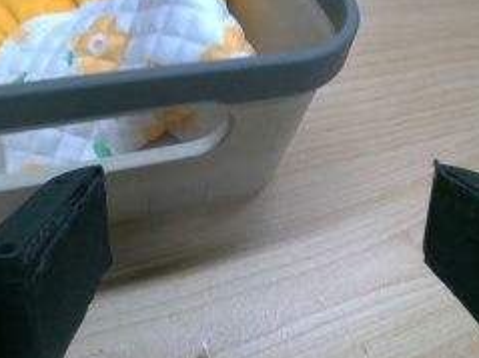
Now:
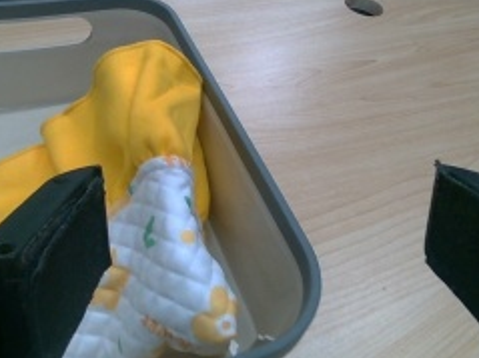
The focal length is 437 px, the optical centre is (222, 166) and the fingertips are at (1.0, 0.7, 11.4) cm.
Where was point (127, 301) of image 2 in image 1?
[127, 65]
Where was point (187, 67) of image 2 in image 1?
out of view
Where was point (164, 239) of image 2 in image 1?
out of view
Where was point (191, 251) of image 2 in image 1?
out of view
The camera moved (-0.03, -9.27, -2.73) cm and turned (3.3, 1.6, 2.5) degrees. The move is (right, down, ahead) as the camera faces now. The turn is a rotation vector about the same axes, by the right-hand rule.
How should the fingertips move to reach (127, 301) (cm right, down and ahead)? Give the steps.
In image 1: (127, 65)
Lens distortion: small
Corrected for the turn = (127, 65) rotated by (-3.3, -1.6, -2.5) degrees = (112, 95)
Shift in y = 95 - 301 = -206 px
Pixels from centre = 95 - 166 = -71 px
Depth = (focal length * move down - pixels from centre * move ahead) / shift = (437 * (-9.27) - (-71) * (-2.73)) / (-206) = (-4050.99 - 193.83) / (-206) = -4244.82 / (-206) = 20.6 cm
Right of the camera = (x - centre x) * depth / focal length = (127 - 222) * 20.6 / 437 = -4.5 cm
Down from the camera = (y - centre y) * depth / focal length = (301 - 166) * 20.6 / 437 = 6.4 cm
Offset = (right, down, depth) - fingertips = (-4.5, 6.4, 20.6) - (1.0, 0.7, 11.4) = (-5.5, 5.7, 9.2) cm
Between the fingers? no
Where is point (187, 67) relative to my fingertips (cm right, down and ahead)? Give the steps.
In image 1: out of view, so can't triangulate
Depth: about 25.3 cm
Right of the camera = (x - centre x) * depth / focal length = (187 - 222) * 25.3 / 437 = -2.0 cm
Down from the camera = (y - centre y) * depth / focal length = (67 - 166) * 25.3 / 437 = -5.7 cm
Offset = (right, down, depth) - fingertips = (-2.0, -5.7, 25.3) - (1.0, 0.7, 11.4) = (-3.0, -6.4, 13.9) cm
Between the fingers? no
